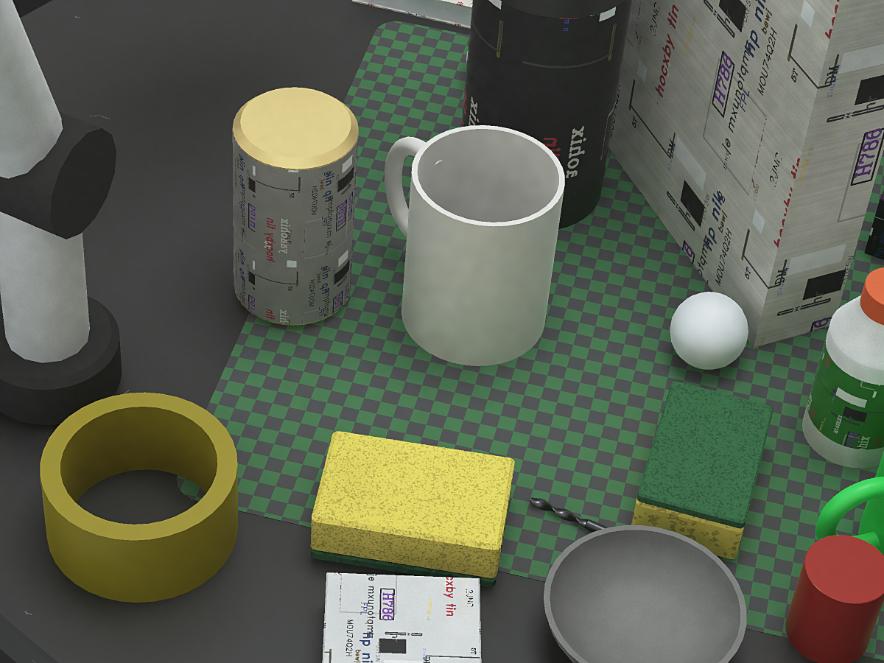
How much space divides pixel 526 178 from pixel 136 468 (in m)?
0.264

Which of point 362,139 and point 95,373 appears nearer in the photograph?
point 95,373

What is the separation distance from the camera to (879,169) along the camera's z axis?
4.164 ft

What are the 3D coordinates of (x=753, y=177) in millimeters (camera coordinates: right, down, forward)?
(168, -83, 1102)

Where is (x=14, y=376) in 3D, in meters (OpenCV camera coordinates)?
(-0.220, 0.023, 1.053)

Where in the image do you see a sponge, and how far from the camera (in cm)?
[703,466], 104.3 cm

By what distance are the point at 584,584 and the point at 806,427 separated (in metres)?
0.171

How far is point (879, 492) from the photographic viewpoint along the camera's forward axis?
993 mm

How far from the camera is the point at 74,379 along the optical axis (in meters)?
1.056

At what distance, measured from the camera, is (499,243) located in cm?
106.2

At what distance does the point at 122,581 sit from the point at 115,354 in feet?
0.460

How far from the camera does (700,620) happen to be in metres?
1.005

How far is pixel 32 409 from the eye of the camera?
3.485 feet

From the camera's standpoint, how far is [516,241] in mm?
1065

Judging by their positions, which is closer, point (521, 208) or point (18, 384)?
point (18, 384)

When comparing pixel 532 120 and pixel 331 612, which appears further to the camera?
pixel 532 120

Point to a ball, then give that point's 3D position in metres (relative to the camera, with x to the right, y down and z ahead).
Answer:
[709, 331], at (0.144, 0.000, 1.106)

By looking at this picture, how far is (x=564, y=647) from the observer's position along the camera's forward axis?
3.158ft

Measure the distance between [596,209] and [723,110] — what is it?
134mm
